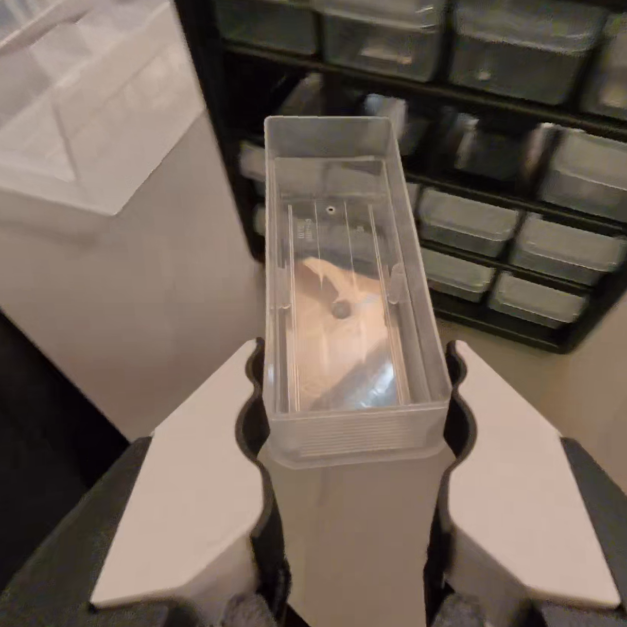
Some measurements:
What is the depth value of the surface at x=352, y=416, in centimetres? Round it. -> 11 cm.
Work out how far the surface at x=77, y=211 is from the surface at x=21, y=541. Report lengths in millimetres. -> 290 mm.
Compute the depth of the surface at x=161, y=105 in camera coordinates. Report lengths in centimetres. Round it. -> 45 cm.
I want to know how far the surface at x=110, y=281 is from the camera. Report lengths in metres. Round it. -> 0.38 m.
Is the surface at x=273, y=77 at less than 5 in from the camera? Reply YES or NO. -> NO.
